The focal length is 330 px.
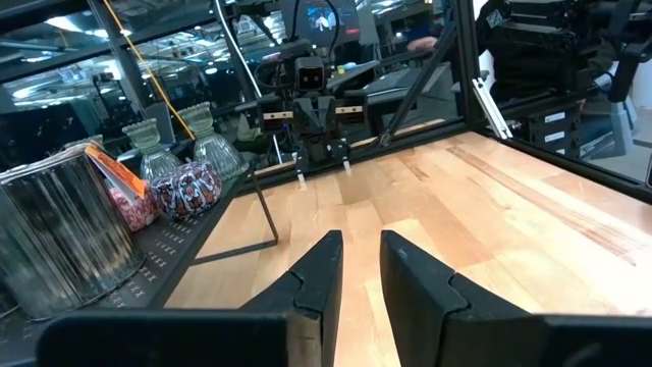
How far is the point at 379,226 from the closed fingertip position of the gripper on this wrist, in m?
0.371

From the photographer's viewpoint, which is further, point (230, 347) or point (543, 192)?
point (543, 192)

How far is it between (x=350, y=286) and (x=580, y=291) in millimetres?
214

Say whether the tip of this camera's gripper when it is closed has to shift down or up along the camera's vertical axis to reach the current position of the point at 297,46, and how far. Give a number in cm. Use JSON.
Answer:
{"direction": "up", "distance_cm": 26.3}

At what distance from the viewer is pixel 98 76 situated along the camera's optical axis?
252.3cm

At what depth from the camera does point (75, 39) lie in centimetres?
245.2

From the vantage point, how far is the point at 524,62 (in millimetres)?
763

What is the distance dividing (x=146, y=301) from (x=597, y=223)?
0.434 metres

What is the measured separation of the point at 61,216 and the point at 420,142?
0.675 metres

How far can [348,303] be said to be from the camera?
0.348 meters

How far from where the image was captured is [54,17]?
2416 mm

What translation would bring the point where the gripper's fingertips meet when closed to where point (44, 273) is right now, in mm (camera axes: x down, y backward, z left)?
(35, -95, 189)

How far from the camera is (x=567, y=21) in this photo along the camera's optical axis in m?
0.639

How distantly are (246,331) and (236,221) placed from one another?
61.7 cm

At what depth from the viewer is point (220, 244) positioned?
558mm

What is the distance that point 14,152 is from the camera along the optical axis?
2485mm

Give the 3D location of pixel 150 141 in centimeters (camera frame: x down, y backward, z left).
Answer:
(-5.5, -39.5, 21.5)

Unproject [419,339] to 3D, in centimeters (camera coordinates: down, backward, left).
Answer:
(3.3, -7.1, -1.9)

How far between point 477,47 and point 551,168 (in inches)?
12.69

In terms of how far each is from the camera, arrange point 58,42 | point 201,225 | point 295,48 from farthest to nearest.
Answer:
point 58,42
point 295,48
point 201,225

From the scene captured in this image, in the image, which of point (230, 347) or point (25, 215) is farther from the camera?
point (25, 215)

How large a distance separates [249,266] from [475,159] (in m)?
0.434

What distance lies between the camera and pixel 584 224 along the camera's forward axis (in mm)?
359

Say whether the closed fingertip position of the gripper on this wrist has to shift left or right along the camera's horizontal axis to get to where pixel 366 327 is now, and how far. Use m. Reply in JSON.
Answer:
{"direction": "right", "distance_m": 0.025}

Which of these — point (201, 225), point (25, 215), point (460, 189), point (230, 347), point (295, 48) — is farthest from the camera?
point (295, 48)

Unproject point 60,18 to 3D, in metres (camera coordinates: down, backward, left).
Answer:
(-1.246, -2.421, 1.990)

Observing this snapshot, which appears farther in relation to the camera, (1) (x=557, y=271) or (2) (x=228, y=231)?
(2) (x=228, y=231)
